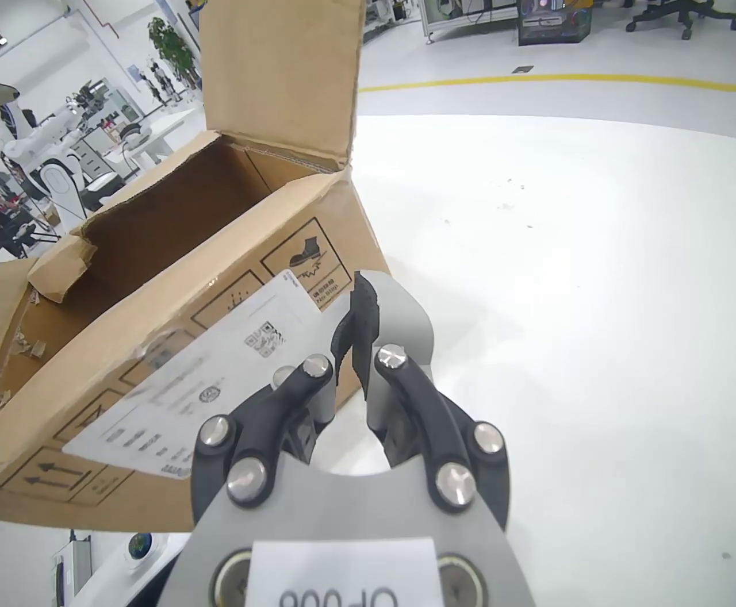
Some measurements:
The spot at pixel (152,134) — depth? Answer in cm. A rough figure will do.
The depth is 155 cm.
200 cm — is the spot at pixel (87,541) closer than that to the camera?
Yep.
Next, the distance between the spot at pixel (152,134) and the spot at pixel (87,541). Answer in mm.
Around 1954 mm.
